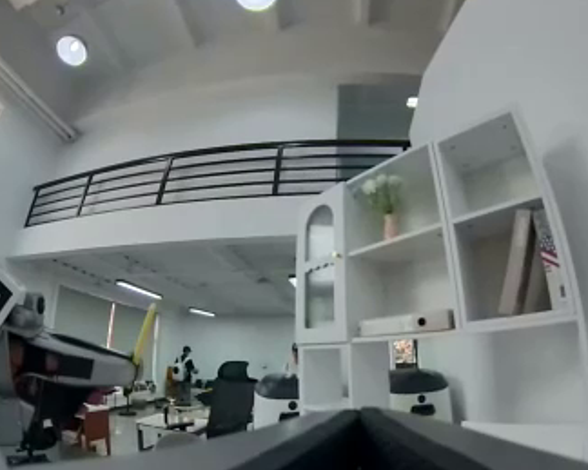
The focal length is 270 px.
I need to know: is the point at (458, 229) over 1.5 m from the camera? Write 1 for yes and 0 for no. 0
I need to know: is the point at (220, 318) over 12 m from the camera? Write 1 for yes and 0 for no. 0
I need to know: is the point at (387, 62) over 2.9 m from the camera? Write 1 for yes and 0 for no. 1
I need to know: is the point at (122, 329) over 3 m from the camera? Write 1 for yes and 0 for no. 1
